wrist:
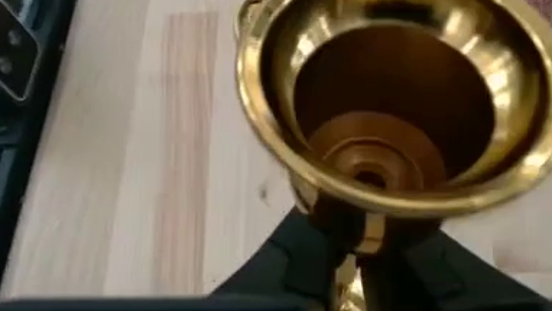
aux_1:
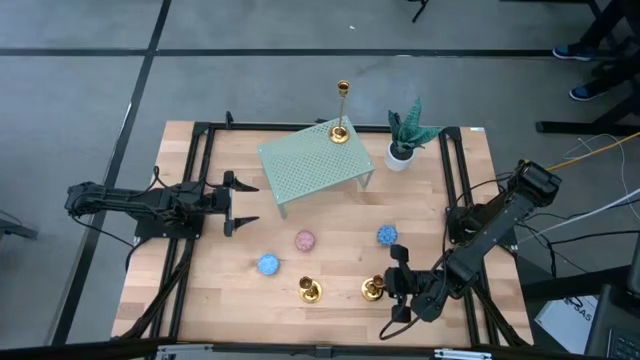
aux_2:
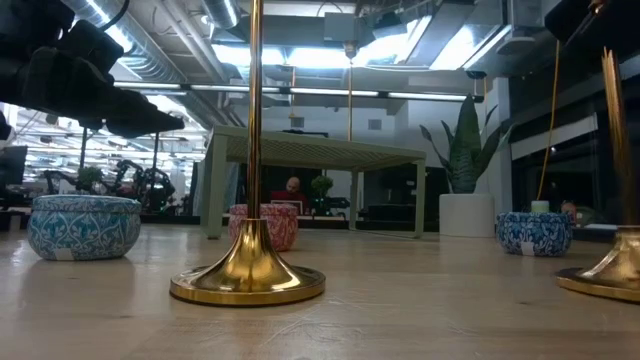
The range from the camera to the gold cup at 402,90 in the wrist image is 86 millimetres.
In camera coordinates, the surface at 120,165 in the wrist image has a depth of 258 millimetres.
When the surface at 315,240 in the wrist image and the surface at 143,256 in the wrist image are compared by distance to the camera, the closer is the surface at 315,240 in the wrist image.
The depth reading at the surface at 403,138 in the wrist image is 89 millimetres.
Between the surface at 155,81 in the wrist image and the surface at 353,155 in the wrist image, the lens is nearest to the surface at 353,155 in the wrist image.
